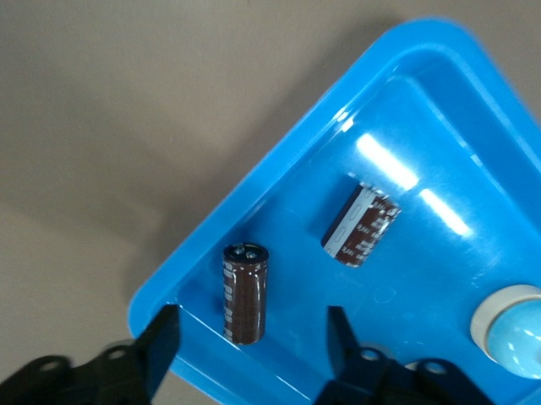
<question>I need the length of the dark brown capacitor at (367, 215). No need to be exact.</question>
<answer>about 0.05 meters</answer>
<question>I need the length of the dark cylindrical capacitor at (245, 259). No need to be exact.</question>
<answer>about 0.07 meters</answer>
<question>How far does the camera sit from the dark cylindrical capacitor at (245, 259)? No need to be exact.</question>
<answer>about 0.20 meters</answer>
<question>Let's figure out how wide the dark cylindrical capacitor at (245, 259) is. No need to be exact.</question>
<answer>about 0.03 meters</answer>
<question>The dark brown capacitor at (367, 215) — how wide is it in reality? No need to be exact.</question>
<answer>about 0.03 meters</answer>
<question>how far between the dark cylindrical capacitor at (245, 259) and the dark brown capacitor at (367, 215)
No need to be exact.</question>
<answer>about 0.08 meters</answer>
